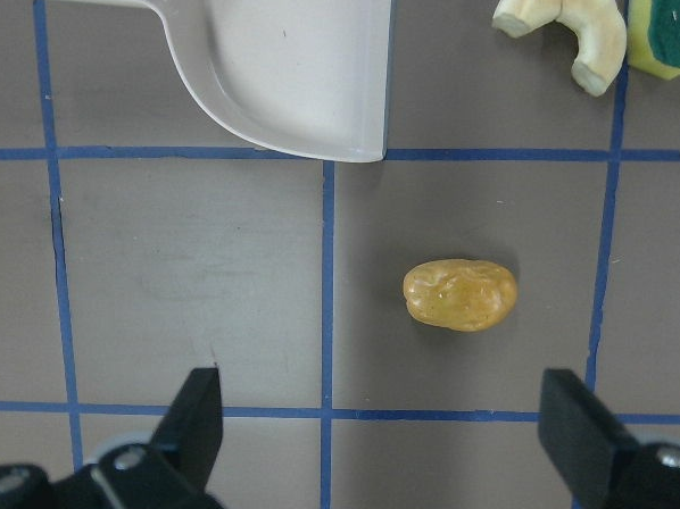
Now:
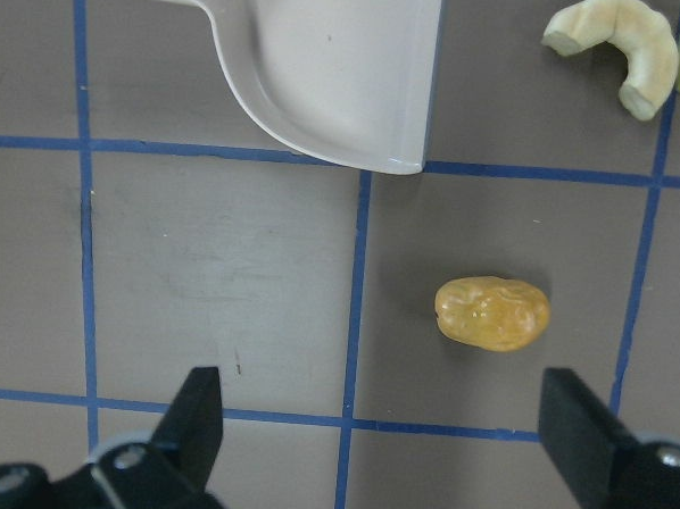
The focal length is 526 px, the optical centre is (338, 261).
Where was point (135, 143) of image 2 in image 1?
[101, 149]
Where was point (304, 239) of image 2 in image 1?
[272, 233]
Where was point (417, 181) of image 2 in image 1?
[380, 168]
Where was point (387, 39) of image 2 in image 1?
[340, 31]
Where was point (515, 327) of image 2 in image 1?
[482, 306]
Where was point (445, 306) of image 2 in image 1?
[412, 289]
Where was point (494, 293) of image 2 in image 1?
[458, 273]
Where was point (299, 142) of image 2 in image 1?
[260, 137]
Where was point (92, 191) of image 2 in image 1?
[61, 198]
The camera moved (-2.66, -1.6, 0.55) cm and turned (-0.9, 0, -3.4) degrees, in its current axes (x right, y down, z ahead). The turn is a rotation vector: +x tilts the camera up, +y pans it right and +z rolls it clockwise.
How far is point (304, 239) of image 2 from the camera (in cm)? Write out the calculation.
In image 1: (272, 233)
Lens distortion: small
Without the rotation = (272, 233) rotated by (0.9, 0, 3.4) degrees = (274, 221)
Shift in x = 274 - 304 = -30 px
Pixels from centre = 274 - 338 = -64 px
Depth = (focal length * move right - pixels from centre * move ahead) / shift = (526 * (-2.66) - (-64) * 0.55) / (-30) = (-1399.16 - (-35.2)) / (-30) = -1363.96 / (-30) = 45.5 cm
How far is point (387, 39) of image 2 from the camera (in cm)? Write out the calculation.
In image 1: (340, 31)
Lens distortion: small
Without the rotation = (340, 31) rotated by (0.9, 0, 3.4) degrees = (354, 22)
Shift in x = 354 - 387 = -33 px
Pixels from centre = 354 - 338 = 16 px
Depth = (focal length * move right - pixels from centre * move ahead) / shift = (526 * (-2.66) - 16 * 0.55) / (-33) = (-1399.16 - 8.8) / (-33) = -1407.96 / (-33) = 42.7 cm
